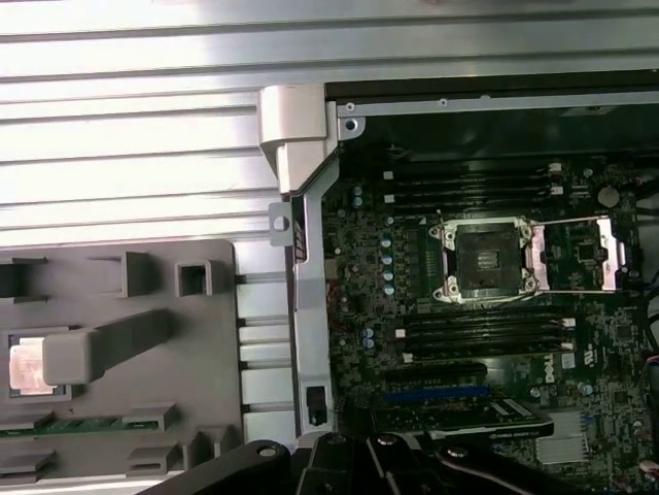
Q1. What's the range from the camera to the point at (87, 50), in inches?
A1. 15 in, roughly.

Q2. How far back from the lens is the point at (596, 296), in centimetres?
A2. 37 cm, roughly.

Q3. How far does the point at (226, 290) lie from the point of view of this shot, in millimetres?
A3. Estimated at 374 mm.

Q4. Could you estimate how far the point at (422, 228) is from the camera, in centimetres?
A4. The depth is 36 cm.

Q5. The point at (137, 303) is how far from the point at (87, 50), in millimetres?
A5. Roughly 245 mm.

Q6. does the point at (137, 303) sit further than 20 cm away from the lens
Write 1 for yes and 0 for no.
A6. 1

